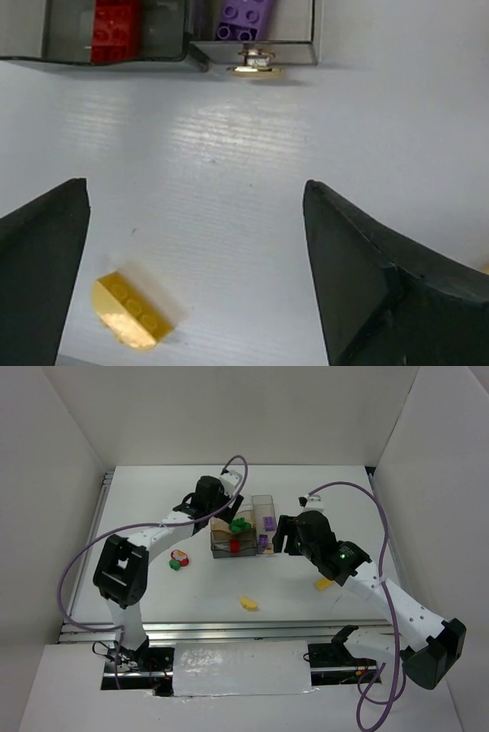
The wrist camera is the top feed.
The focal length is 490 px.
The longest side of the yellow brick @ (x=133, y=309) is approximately 6 cm.
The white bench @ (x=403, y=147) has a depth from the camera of 33 cm.
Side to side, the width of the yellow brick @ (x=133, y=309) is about 3 cm.
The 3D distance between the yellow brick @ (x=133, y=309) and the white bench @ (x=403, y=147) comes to 22 cm.
